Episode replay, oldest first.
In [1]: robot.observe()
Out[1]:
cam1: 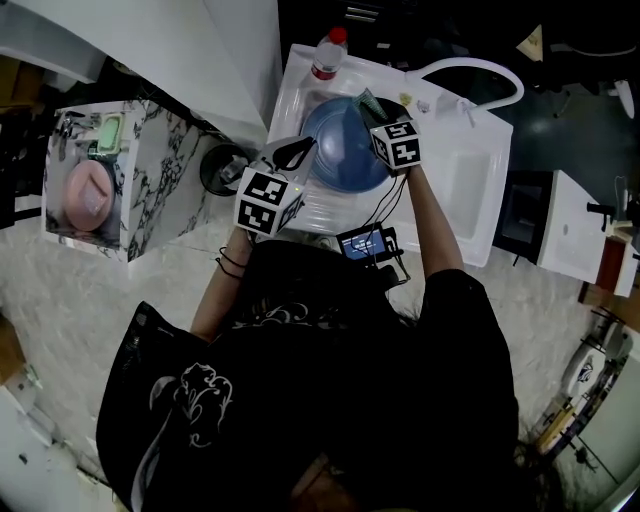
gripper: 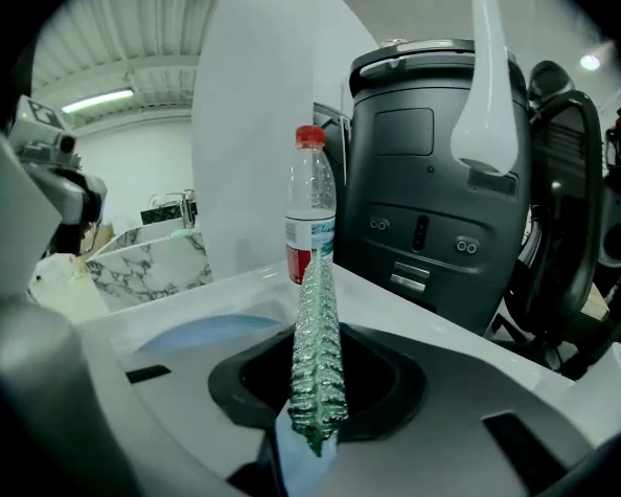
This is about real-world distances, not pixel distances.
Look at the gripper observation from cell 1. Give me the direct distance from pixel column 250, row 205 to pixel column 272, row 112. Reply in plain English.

Looks like 18.6 cm.

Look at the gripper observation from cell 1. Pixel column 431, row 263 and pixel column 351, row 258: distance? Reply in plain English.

About 25.0 cm.

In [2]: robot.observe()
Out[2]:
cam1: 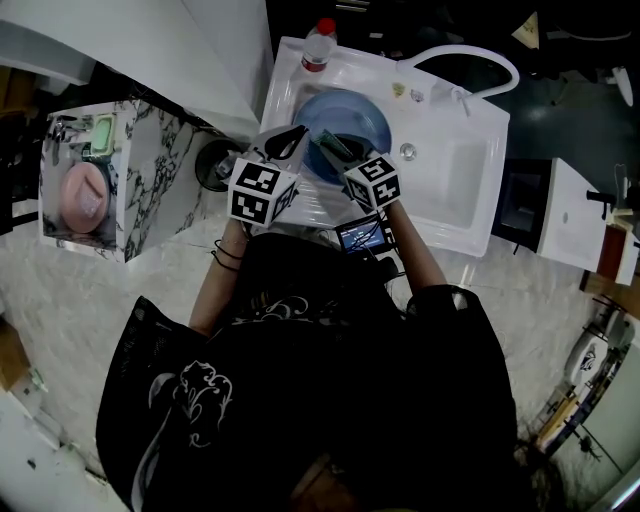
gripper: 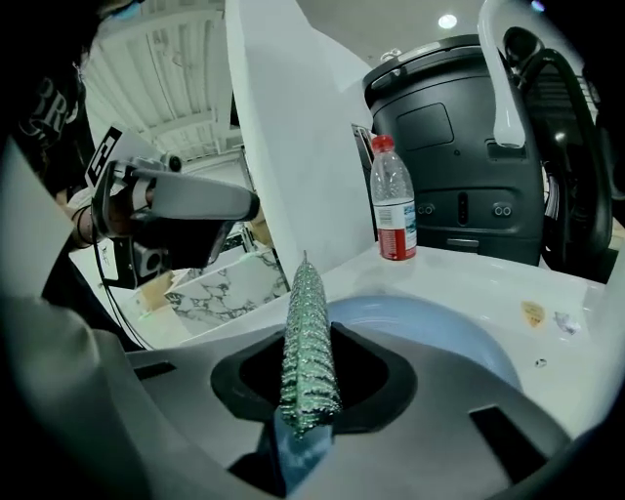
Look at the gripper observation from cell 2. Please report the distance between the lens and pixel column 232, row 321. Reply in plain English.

Approximately 20.9 cm.

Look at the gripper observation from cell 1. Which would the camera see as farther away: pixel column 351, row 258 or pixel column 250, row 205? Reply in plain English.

Pixel column 351, row 258, by depth.

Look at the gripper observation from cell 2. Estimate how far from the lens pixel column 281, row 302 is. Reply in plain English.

Roughly 24.2 cm from the viewpoint.

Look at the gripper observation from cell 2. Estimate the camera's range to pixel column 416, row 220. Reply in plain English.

44.0 cm.

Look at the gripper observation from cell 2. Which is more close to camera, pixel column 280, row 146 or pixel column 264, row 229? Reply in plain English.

The nearer one is pixel column 280, row 146.

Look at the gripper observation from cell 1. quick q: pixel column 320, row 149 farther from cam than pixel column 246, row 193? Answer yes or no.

No.

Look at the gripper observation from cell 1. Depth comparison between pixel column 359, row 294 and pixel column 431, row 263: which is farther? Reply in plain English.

Pixel column 431, row 263 is more distant.

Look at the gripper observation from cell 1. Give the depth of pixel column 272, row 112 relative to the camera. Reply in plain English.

Its depth is about 24.1 cm.

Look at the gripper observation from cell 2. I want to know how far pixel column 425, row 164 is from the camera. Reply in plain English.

Estimated at 34.7 cm.

